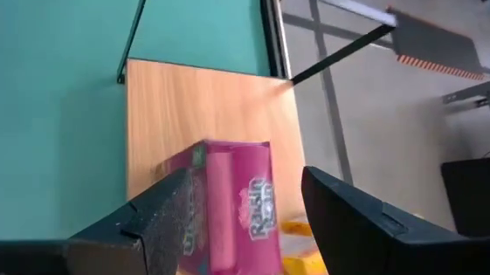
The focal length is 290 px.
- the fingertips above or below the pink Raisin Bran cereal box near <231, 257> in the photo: above
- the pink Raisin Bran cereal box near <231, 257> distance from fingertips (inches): 2
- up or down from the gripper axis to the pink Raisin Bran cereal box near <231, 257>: down
